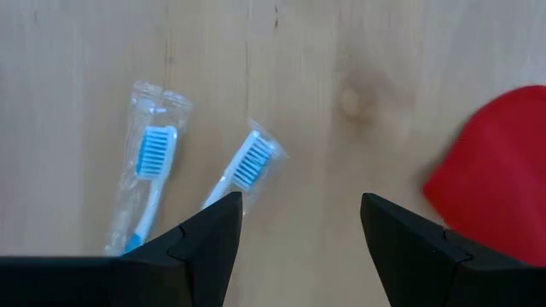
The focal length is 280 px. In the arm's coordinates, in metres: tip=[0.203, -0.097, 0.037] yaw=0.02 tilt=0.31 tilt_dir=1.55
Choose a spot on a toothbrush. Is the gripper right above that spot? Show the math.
Toothbrush: pixel (247, 165)
Spot straight below the gripper: (292, 186)
Error right in the image ≈ -0.025 m
Error up in the image ≈ 0.013 m
Image right, in the arm's axes = (cos(yaw), sin(yaw)) = (cos(0.02), sin(0.02)) = (1.000, 0.020)
Image up, in the arm's axes = (-sin(yaw), cos(yaw)) = (-0.020, 1.000)
Move = error right × image right + error up × image up = -0.025 × (1.000, 0.020) + 0.013 × (-0.020, 1.000) = (-0.025, 0.012) m
New position = tip + move = (0.203, -0.097) + (-0.025, 0.012) = (0.178, -0.085) m
Length of the move = √((-0.025)² + 0.012²) = 0.028 m
Lined up (within 0.02 m)? 0.028 ≥ 0.02, so no
